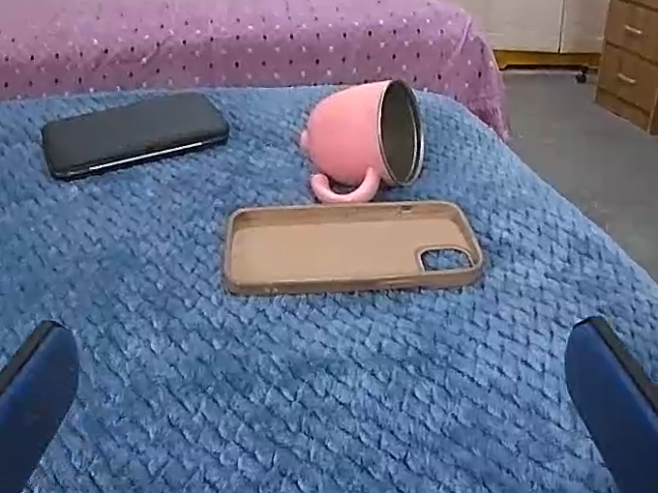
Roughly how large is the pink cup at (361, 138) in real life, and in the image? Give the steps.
Actual size ≈ 7.9 cm
Edge pixels: (348, 87), (375, 194)
Size in the image = √((375 − 348)² + (194 − 87)²) = 110 px
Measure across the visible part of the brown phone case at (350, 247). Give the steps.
Actual size ≈ 15.4 cm
Edge pixels: (224, 252), (478, 243)
Size in the image = √((478 − 224)² + (252 − 243)²) = 254 px
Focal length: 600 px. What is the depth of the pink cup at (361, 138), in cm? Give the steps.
Distance = focal length × actual size / size in the image = 600 × 7.9 / 110 = 43.1 cm
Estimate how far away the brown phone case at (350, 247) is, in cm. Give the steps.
Distance = focal length × actual size / size in the image = 600 × 15.4 / 254 = 36.4 cm
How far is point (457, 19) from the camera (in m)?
1.209
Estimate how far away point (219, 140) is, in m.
0.491
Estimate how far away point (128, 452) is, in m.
0.210
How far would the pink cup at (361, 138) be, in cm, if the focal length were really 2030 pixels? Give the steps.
Distance = focal length × actual size / size in the image = 2030 × 7.9 / 110 = 145.8 cm
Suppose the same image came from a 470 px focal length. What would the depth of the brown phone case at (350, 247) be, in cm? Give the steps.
Distance = focal length × actual size / size in the image = 470 × 15.4 / 254 = 28.5 cm
